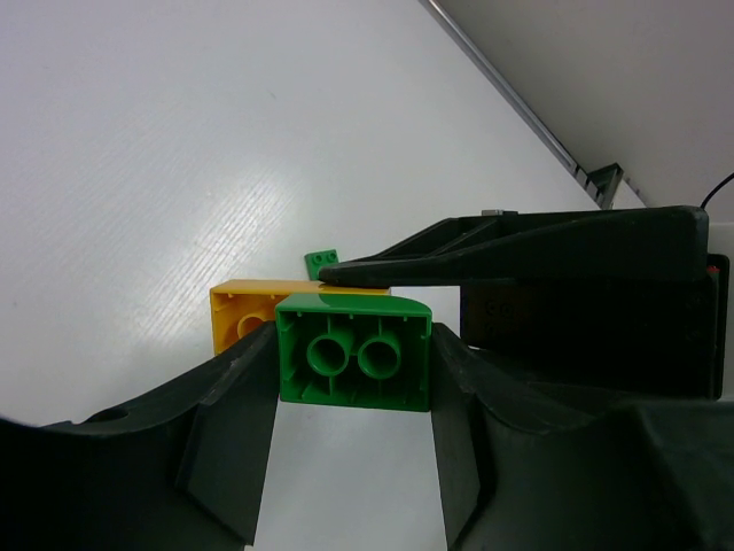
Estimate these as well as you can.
1. I'm wondering how far the surface at x=584, y=388 is from the blocky green lego seen at x=353, y=349. Use cm. Answer in JSON.
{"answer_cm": 7.8}
2. For the surface at x=274, y=487 and the blocky green lego seen at x=353, y=349, which is farther from the camera? Answer in JSON.
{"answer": "surface at x=274, y=487"}
3. How far is the surface at x=549, y=385 from where the picture was taken in cm? Answer in JSON.
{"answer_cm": 14.9}
4. How far off is the surface at x=219, y=308 from whoever took this picture in cm? Answer in JSON.
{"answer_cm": 16.9}
